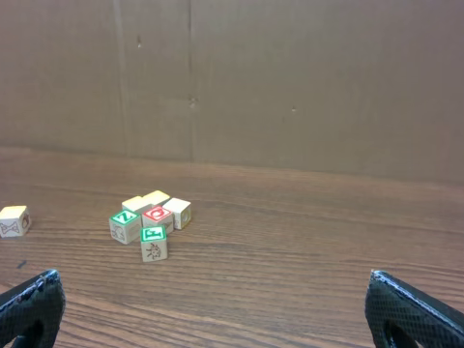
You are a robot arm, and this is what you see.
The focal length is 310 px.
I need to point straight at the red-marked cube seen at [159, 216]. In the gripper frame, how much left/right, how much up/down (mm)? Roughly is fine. 73 left, 155 down
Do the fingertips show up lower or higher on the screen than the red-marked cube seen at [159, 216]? lower
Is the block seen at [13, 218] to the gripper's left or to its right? left
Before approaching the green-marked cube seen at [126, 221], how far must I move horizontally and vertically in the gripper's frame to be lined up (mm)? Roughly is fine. 113 left, 154 down
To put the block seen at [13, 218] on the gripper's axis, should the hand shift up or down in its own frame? down
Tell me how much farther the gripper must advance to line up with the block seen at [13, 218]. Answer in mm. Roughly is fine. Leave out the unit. 276
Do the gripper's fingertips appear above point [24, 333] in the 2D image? yes
